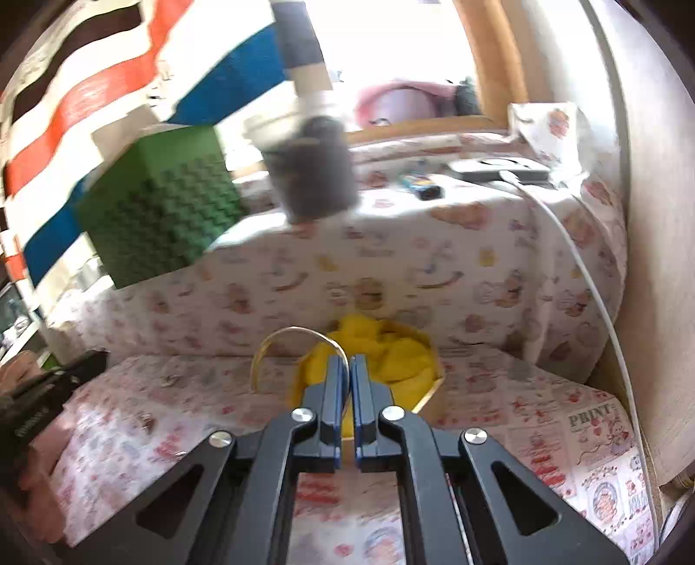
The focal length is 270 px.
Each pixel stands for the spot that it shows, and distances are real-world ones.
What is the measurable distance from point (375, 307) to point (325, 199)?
0.340 feet

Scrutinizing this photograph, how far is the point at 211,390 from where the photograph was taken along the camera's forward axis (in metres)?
0.267

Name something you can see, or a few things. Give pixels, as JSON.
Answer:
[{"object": "wall", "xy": [652, 217]}, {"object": "thin gold bangle", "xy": [278, 343]}, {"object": "white cable", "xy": [586, 278]}]

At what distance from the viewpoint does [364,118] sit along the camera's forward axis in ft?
1.037

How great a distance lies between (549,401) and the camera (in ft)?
0.559

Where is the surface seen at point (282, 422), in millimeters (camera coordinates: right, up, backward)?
(-20, -40, -74)

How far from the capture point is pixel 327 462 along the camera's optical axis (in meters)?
0.066

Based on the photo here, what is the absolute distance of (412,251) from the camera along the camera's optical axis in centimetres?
19.4

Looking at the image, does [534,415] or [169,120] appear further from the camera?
[169,120]

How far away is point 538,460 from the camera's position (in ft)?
0.428

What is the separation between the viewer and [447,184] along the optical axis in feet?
0.648

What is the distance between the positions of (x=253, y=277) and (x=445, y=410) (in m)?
0.204

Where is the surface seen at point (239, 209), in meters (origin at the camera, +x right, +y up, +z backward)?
(-0.131, 0.103, -0.299)

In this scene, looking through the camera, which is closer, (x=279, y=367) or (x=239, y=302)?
(x=239, y=302)

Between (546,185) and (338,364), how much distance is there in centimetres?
22.7

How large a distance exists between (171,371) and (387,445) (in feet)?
1.165

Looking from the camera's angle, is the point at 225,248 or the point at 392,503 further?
the point at 225,248

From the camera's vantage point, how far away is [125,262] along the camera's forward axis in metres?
0.221
